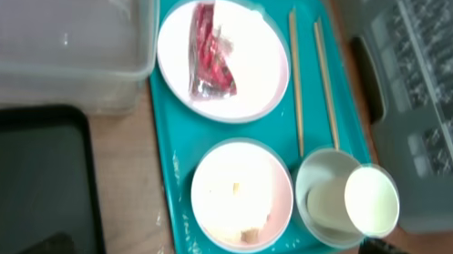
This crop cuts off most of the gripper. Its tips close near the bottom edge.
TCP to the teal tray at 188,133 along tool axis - 270 mm
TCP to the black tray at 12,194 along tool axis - 172 mm
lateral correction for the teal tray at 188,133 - 39 mm to the left
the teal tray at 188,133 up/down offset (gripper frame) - 80 mm down
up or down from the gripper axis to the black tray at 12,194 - down
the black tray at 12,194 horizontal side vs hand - left
